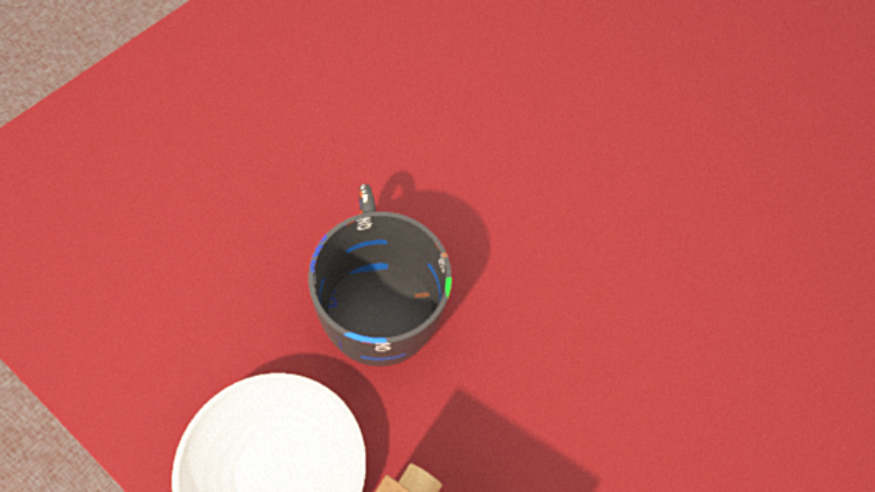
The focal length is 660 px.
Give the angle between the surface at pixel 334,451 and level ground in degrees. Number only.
36
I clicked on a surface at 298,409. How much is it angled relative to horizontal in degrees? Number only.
38
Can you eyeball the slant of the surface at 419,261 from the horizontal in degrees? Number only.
85
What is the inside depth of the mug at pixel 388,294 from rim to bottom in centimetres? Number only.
7
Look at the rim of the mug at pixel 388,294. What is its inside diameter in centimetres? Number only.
9
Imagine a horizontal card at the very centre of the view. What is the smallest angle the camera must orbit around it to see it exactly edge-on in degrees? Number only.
64
